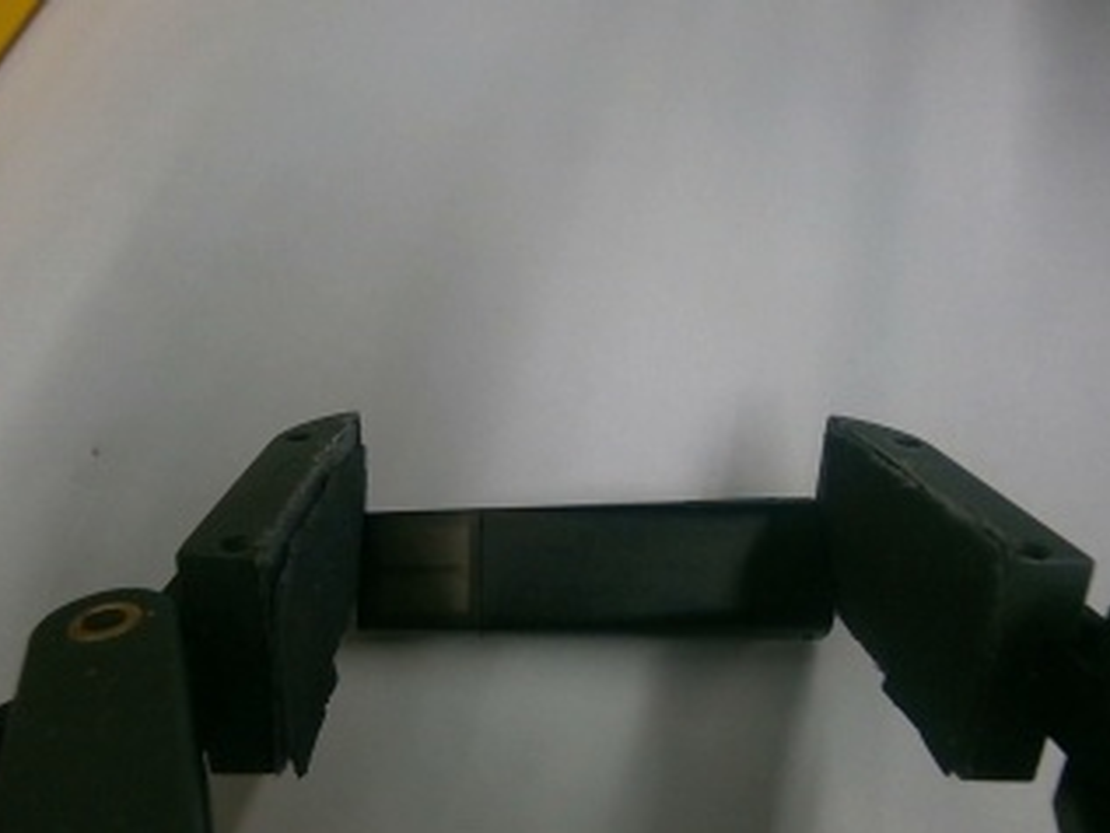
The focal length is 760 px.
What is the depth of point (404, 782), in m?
0.098
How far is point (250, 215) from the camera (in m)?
0.134
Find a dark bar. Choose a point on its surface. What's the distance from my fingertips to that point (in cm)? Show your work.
Where the fingertips would meet: pixel (594, 463), depth ≈ 11.2 cm
Dark bar: pixel (709, 568), depth ≈ 8.5 cm
Ahead = object depth - fingertip depth = 8.5 - 11.2 = -2.7 cm
Right of the fingertips ≈ 1.0 cm
Down from the fingertips ≈ 1.0 cm
Distance = √(ahead² + right² + down²) = √((-2.7)² + 1.0² + 1.0²) = 3.0 cm
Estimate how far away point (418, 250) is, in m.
0.131
